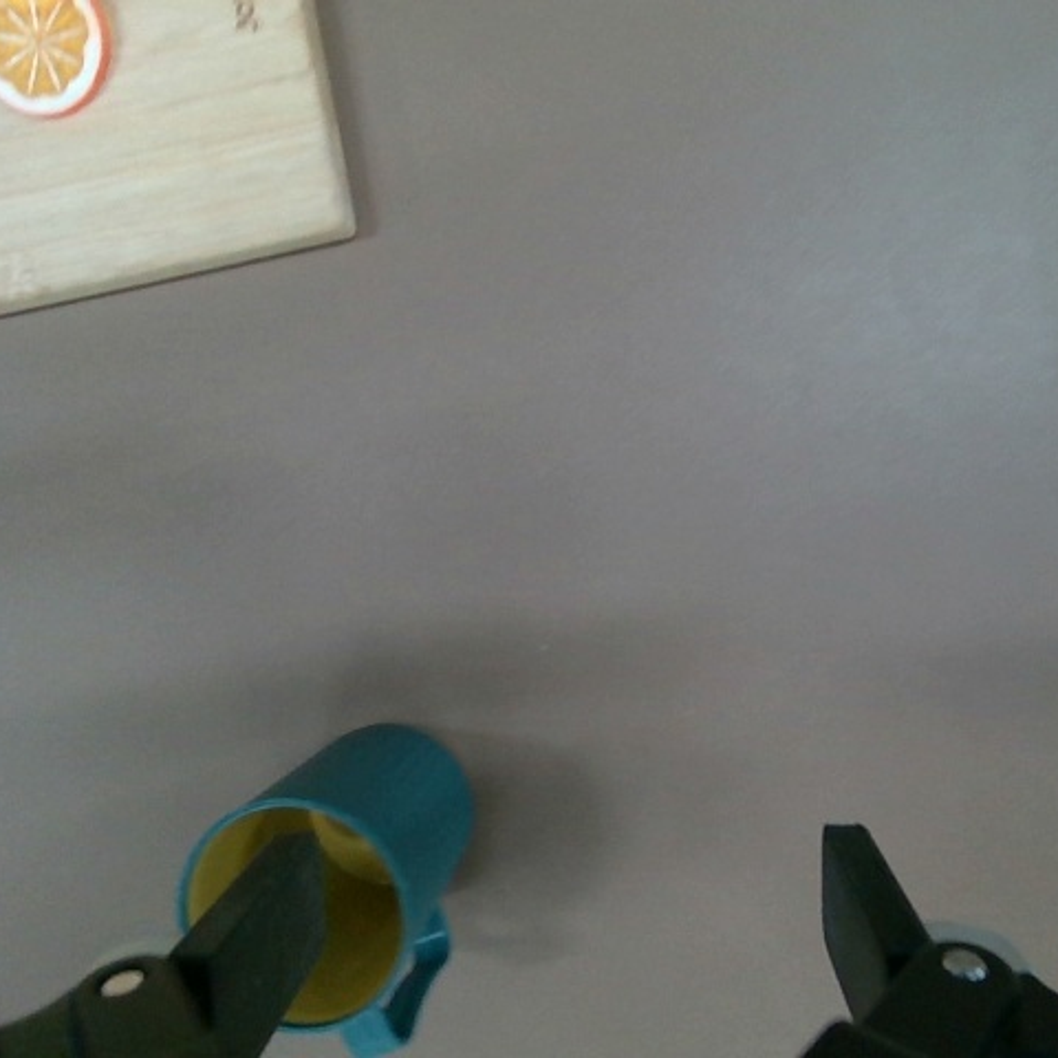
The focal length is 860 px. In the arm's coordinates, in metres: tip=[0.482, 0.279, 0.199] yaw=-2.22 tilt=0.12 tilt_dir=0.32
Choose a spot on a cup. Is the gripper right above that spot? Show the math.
Cup: pixel (382, 794)
Spot straight below the gripper: (646, 650)
Offset right in the image ≈ -0.090 m
Offset up in the image ≈ -0.040 m
Image right, in the arm's axes = (cos(yaw), sin(yaw)) = (cos(-2.22), sin(-2.22)) = (-0.605, -0.797)
Image up, in the arm's axes = (-sin(yaw), cos(yaw)) = (0.797, -0.605)
Move = offset right × image right + offset up × image up = -0.090 × (-0.605, -0.797) + (-0.040) × (0.797, -0.605) = (0.023, 0.096) m
New position = tip + move = (0.482, 0.279) + (0.023, 0.096) = (0.505, 0.375) m
Length of the move = √(0.023² + 0.096²) = 0.099 m
Lined up (within 0.02 m)? 0.099 ≥ 0.02, so no
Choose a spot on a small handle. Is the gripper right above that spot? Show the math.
Small handle: pixel (400, 1019)
Spot straight below the gripper: (646, 650)
Offset right in the image ≈ -0.085 m
Offset up in the image ≈ -0.120 m
Image right, in the arm's axes = (cos(yaw), sin(yaw)) = (cos(-2.22), sin(-2.22)) = (-0.605, -0.797)
Image up, in the arm's axes = (-sin(yaw), cos(yaw)) = (0.797, -0.605)
Move = offset right × image right + offset up × image up = -0.085 × (-0.605, -0.797) + (-0.120) × (0.797, -0.605) = (-0.044, 0.140) m
New position = tip + move = (0.482, 0.279) + (-0.044, 0.140) = (0.438, 0.419) m
Length of the move = √((-0.044)² + 0.140²) = 0.147 m
Lined up (within 0.02 m)? 0.147 ≥ 0.02, so no
